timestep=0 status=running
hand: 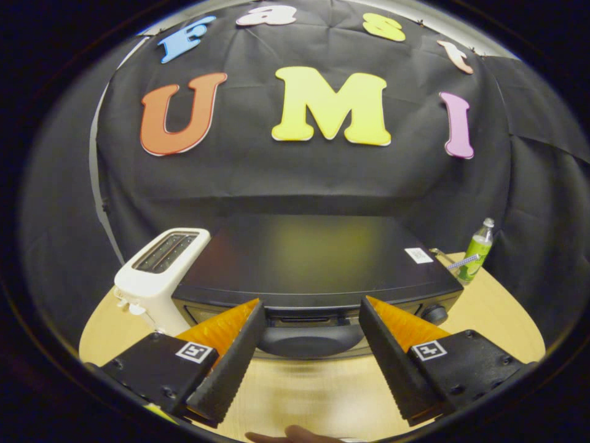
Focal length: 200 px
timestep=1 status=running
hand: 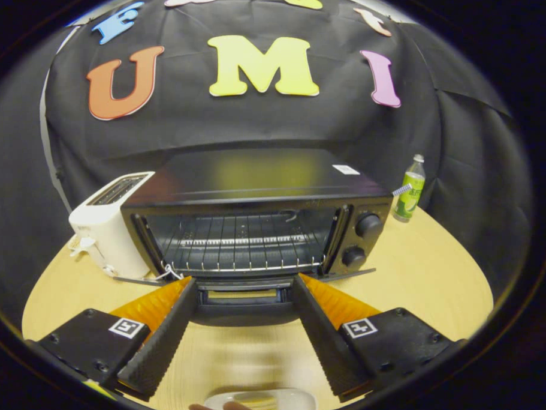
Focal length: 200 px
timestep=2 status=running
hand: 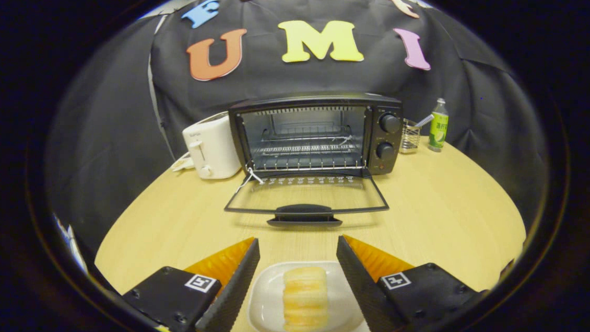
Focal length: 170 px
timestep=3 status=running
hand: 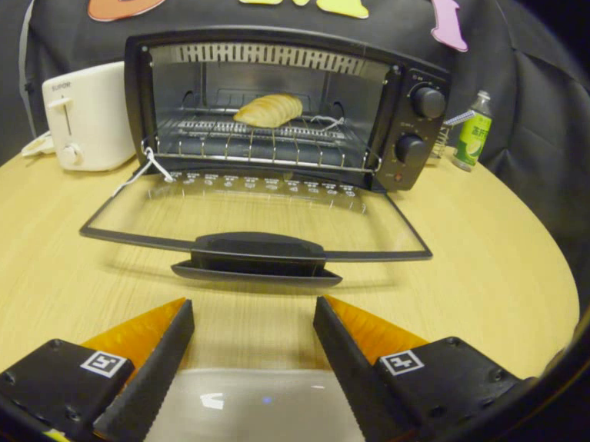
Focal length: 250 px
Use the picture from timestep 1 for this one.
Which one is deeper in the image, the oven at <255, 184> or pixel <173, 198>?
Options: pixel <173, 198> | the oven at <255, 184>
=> the oven at <255, 184>
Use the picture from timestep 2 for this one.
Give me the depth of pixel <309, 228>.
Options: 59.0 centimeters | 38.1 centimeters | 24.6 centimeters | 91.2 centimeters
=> 24.6 centimeters
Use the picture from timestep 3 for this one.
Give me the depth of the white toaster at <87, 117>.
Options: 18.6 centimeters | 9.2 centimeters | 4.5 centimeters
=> 18.6 centimeters
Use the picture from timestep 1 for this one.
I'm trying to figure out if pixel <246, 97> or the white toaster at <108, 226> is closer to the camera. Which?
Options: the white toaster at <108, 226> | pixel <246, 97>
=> the white toaster at <108, 226>
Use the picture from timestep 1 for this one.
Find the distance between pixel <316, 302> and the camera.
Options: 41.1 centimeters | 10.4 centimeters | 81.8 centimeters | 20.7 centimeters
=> 10.4 centimeters
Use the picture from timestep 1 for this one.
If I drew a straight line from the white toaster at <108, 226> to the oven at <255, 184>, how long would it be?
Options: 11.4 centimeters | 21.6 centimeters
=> 21.6 centimeters
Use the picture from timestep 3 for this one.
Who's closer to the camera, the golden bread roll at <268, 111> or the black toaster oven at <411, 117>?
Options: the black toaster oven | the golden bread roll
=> the black toaster oven
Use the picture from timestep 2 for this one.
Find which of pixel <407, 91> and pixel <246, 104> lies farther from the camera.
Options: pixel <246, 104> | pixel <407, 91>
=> pixel <407, 91>
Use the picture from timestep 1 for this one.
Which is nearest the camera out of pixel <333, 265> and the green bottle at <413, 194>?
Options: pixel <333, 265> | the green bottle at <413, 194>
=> pixel <333, 265>
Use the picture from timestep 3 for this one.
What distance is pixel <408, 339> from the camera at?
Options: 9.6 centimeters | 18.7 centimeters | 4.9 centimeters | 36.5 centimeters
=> 9.6 centimeters
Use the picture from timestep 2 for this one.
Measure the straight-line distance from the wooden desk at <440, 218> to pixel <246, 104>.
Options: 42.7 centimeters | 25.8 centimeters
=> 42.7 centimeters
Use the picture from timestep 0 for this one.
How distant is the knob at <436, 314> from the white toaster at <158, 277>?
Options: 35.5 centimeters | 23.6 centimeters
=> 35.5 centimeters
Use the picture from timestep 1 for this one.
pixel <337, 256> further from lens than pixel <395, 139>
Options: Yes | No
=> No
